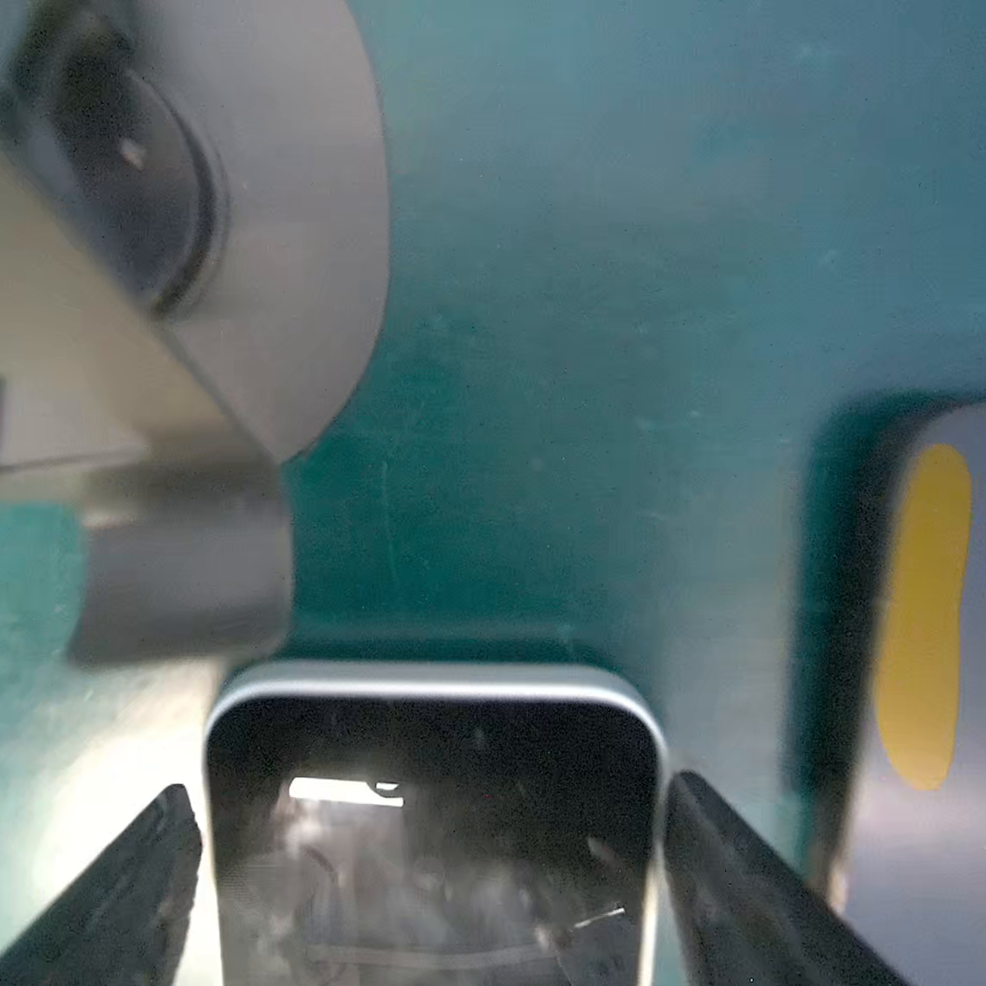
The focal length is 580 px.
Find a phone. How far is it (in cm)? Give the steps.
Position in the image: (433, 898)
Edge pixels: (210, 849), (658, 849)
Apparent size = 658 - 210 = 448 px
True size ~ 7.3 cm
Depth = focal length * true size / apparent size = 580 * 7.3 / 448 = 9.5 cm
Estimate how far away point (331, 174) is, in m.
0.086
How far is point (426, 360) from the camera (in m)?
0.090
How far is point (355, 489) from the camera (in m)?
0.094
